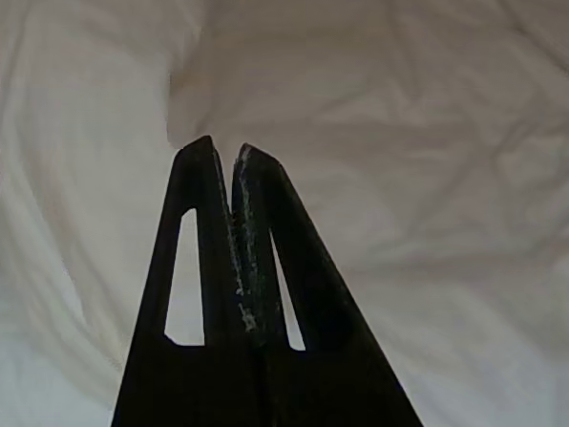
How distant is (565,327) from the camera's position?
0.484m

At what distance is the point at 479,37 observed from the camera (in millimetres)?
909

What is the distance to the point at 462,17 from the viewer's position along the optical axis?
0.974 m

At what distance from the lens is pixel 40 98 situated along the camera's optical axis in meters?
0.422

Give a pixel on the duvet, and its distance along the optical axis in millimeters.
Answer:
(68, 62), 431 millimeters

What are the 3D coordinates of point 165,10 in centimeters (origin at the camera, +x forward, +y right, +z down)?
(54.7, -10.9, -18.5)

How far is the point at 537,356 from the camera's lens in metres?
0.441

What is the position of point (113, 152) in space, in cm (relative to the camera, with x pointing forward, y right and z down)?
(40.0, -11.5, -4.1)

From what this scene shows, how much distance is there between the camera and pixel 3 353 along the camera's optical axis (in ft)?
1.569

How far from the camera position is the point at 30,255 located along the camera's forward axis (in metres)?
0.419

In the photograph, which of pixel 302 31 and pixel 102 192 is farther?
pixel 302 31

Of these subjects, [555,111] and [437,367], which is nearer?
[437,367]

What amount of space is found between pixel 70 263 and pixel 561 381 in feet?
1.089

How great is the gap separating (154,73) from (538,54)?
627mm

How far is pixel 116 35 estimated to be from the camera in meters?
0.464

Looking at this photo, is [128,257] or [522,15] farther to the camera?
[522,15]

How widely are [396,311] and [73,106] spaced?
10.47 inches

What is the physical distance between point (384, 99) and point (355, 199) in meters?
0.212
